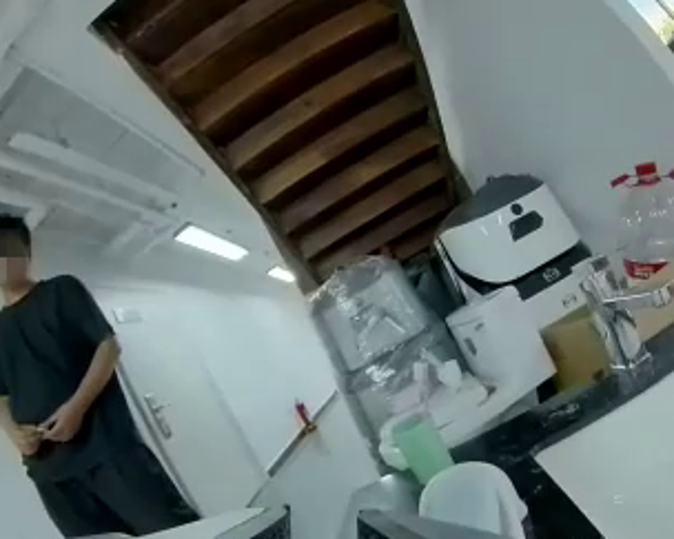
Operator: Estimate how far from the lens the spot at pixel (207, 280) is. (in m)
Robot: ~3.69m
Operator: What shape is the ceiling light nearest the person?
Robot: Long and rectangular
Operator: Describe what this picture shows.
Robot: A tilted view of a white room shows a person in dark clothes standing at the left, the underside of a wooden staircase above, and a counter with a metal tap, a rice-cooker-like appliance, a clear plastic bottle and other items on the right.
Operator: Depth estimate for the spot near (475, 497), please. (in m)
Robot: ~0.23m
